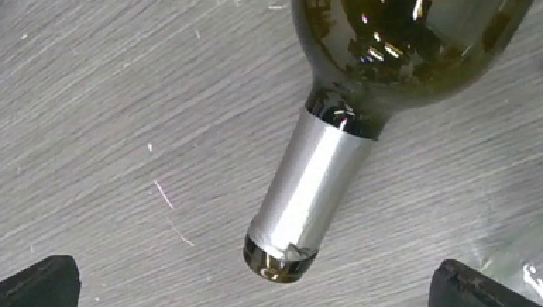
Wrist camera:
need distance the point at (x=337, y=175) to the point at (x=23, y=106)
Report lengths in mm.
199 mm.
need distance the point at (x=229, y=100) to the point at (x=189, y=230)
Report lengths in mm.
71 mm.
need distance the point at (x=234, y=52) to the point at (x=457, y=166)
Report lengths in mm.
107 mm.
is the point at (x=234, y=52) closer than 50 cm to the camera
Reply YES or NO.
YES.
